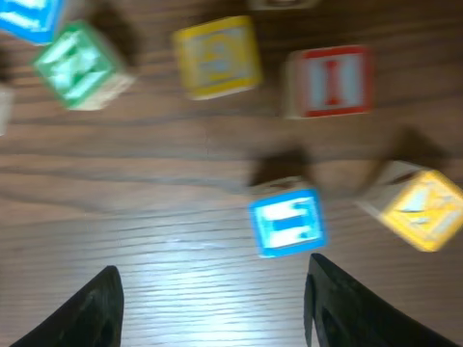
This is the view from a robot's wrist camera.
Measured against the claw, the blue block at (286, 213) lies right.
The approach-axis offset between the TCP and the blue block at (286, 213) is 5.7 centimeters.
